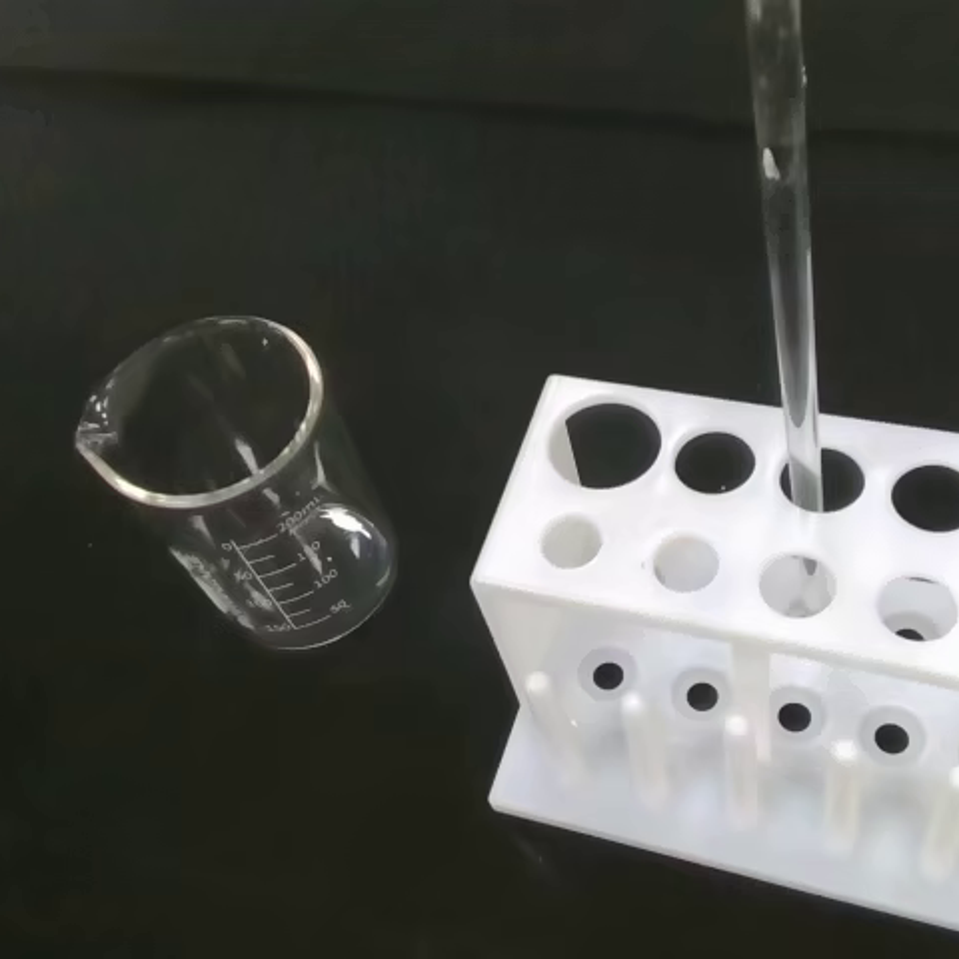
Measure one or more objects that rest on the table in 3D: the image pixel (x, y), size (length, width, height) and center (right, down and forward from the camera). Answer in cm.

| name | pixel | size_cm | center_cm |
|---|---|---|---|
| clear glass beaker | [226, 434] | [7.1, 6.5, 9.6] | [-7.0, 0.5, 39.5] |

